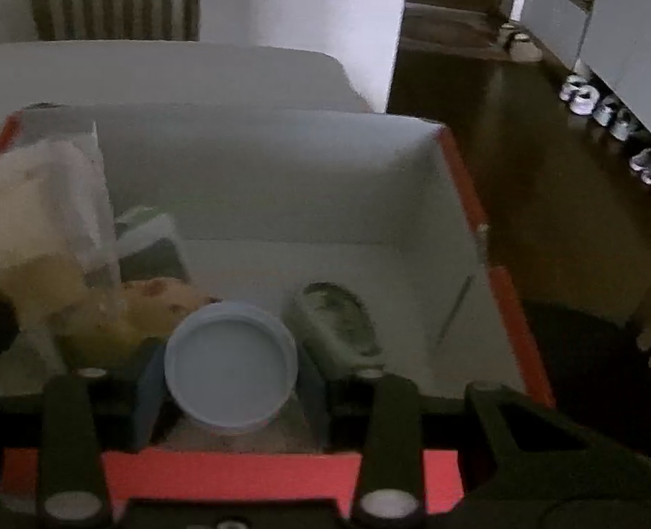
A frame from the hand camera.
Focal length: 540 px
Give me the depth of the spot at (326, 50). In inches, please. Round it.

53 in

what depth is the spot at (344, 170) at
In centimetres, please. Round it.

35 cm

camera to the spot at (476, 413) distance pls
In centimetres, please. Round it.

9 cm

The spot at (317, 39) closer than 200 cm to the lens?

yes

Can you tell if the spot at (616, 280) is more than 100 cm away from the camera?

yes

